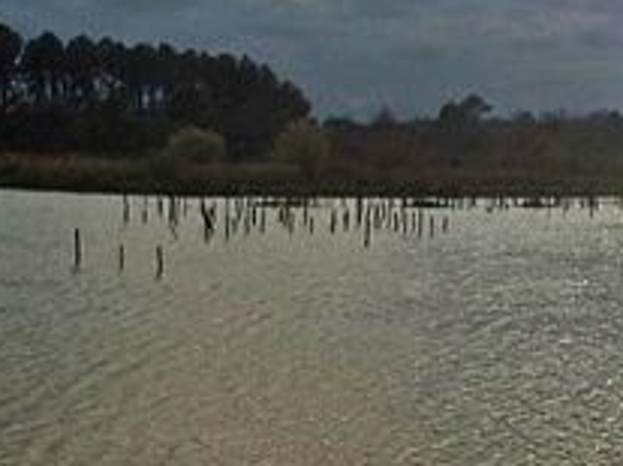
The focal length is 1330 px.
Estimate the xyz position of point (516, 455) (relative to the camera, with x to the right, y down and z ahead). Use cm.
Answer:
(361, 392, 2349)

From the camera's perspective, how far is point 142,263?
56851mm

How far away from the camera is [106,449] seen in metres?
23.1

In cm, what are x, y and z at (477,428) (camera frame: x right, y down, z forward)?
(319, 376, 2569)

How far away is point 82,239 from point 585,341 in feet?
114

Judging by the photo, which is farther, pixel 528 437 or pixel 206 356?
pixel 206 356

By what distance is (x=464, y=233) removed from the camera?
258 feet

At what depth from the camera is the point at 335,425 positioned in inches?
1024

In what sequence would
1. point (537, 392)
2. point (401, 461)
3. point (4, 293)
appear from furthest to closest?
point (4, 293)
point (537, 392)
point (401, 461)

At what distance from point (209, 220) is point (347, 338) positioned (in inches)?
1409

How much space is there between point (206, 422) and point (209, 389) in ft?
11.5

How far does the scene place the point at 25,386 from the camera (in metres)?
28.7

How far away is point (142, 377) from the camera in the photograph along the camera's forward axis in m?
30.3

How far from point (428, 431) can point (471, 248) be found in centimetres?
4369

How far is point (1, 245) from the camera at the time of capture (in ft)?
205

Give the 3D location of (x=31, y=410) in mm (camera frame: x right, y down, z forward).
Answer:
(-5401, 3428, 26091)

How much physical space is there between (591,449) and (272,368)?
10336 millimetres

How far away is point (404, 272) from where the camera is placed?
185 ft

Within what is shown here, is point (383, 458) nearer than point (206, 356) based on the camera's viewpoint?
Yes

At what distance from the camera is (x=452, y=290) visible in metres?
50.3

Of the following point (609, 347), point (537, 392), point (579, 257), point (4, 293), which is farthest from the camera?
point (579, 257)

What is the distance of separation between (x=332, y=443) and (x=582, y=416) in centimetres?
570

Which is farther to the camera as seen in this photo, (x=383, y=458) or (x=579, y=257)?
(x=579, y=257)
